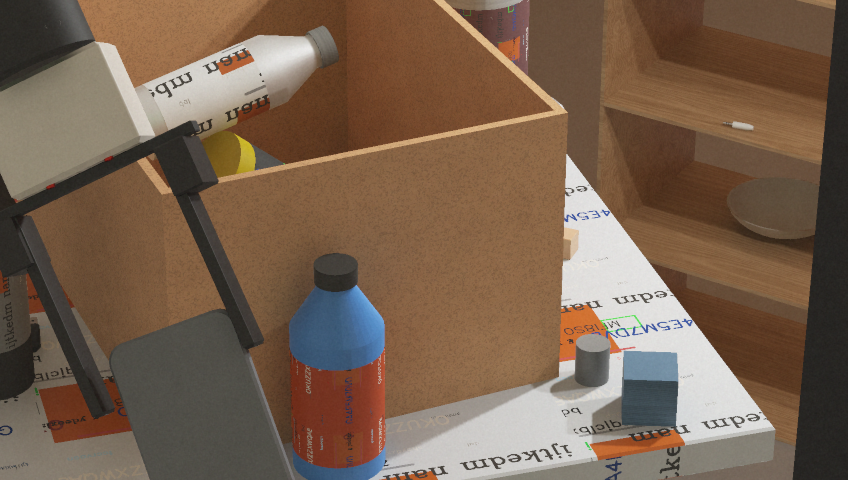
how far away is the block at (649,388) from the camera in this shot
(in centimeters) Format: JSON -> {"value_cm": 179}
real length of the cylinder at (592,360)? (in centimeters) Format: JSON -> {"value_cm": 4}
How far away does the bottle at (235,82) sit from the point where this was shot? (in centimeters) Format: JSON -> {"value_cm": 185}
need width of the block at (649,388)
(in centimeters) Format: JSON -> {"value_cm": 4}
